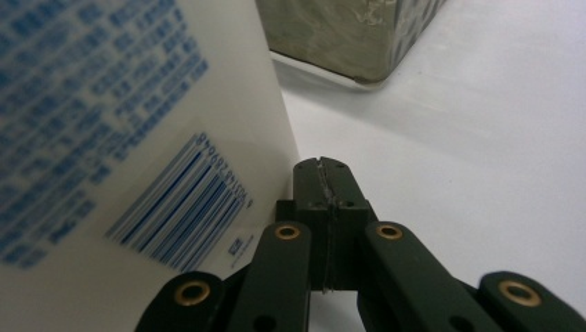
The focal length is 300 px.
**Question:** I'd like to know the distance between the spot at (458,104) and the spot at (528,36). I need it in centimetres.
**Answer:** ~6.1 centimeters

**Question:** Depth comparison between the spot at (546,273) and the spot at (328,64): which is farther?
**Answer:** The spot at (328,64)

**Question:** Between the spot at (393,166) and the spot at (319,235), which is at greater depth?
**Answer:** The spot at (393,166)

**Question:** For this image, determine the depth of the spot at (528,36). I need it in centimetres.
**Answer:** ~15.5 centimeters

**Question:** How far off is the spot at (328,64) from the spot at (393,166) (centimetres)?
**Answer:** ~6.3 centimeters

